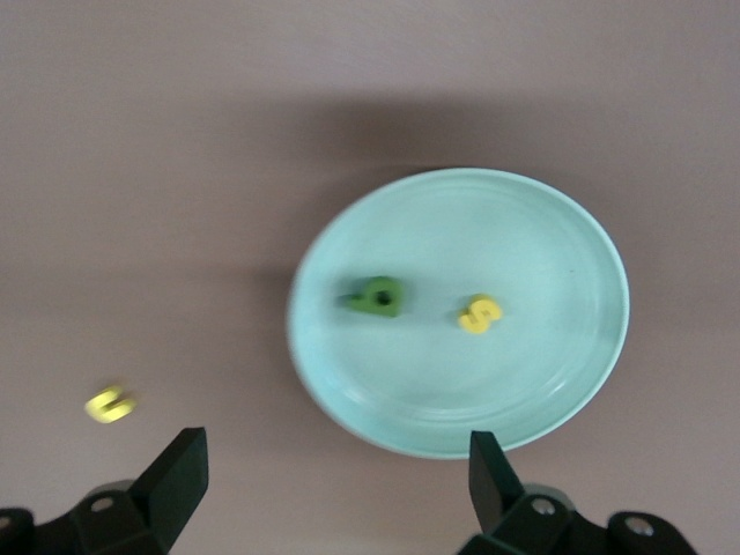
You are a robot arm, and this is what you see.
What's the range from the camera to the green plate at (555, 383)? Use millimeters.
292
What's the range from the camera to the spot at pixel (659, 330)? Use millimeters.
289
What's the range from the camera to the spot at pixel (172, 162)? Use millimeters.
256
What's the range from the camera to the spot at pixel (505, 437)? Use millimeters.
303
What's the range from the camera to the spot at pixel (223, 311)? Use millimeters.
296
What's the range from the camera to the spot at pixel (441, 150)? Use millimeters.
247
